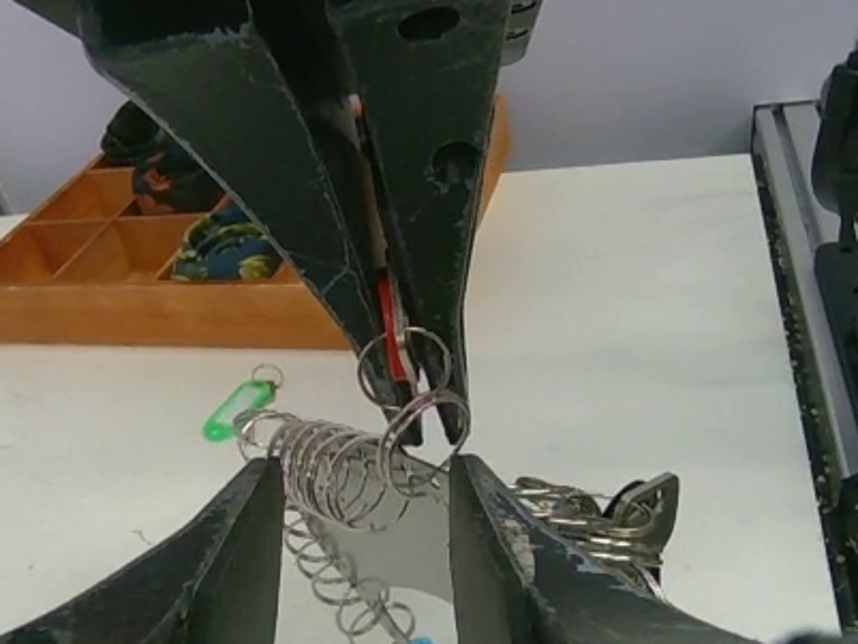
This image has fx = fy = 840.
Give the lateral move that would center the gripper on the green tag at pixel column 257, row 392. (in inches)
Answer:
2.5 inches left
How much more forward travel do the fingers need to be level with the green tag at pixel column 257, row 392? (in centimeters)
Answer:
21.6 centimeters
